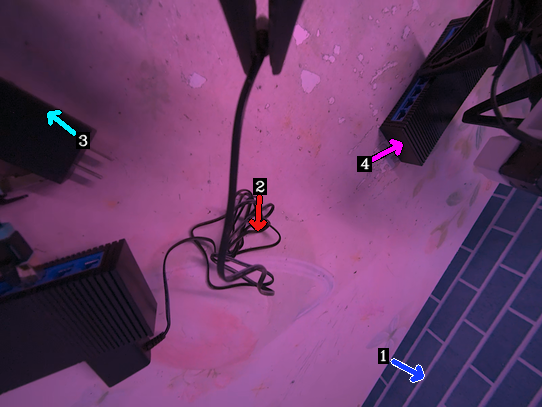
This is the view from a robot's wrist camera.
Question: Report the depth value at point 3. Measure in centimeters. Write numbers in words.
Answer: Twelve centimetres.

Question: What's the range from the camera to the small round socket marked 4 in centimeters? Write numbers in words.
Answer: Twenty-seven centimetres.

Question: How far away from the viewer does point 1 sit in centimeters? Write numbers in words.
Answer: Fifty-two centimetres.

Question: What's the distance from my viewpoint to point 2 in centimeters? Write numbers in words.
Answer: Twenty-four centimetres.

